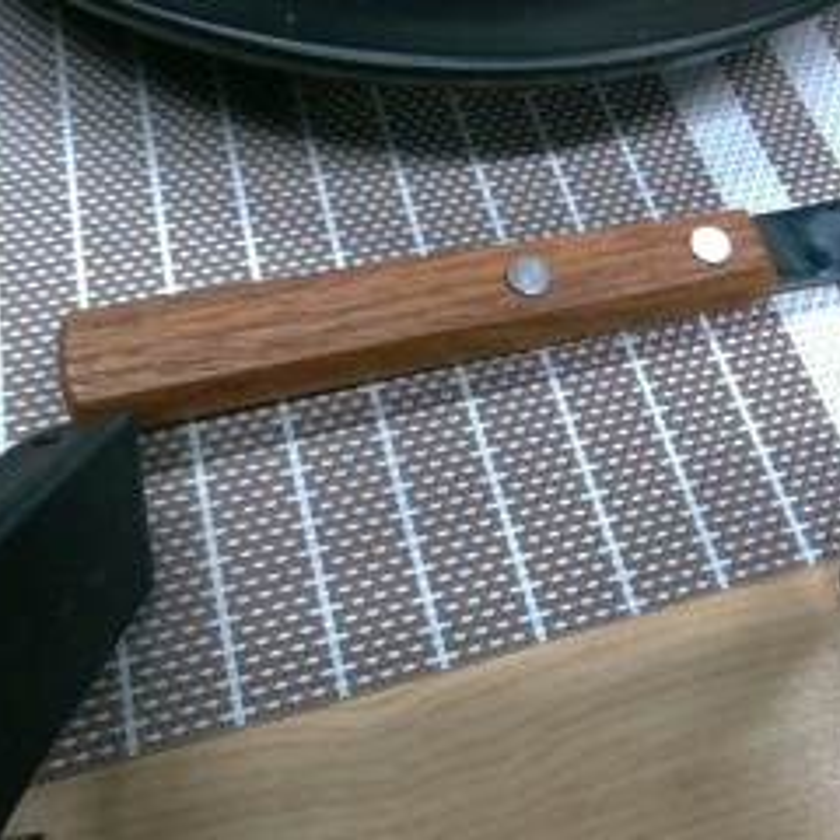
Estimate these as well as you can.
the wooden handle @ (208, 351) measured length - 3.8 in
